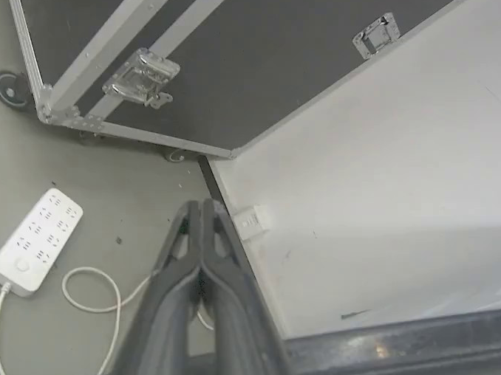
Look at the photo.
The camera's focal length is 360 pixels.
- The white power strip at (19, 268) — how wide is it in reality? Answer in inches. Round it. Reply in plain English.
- The estimated width of the white power strip at (19, 268) is 4 inches.
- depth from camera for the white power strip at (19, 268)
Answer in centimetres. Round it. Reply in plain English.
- The white power strip at (19, 268) is at a depth of 69 centimetres.
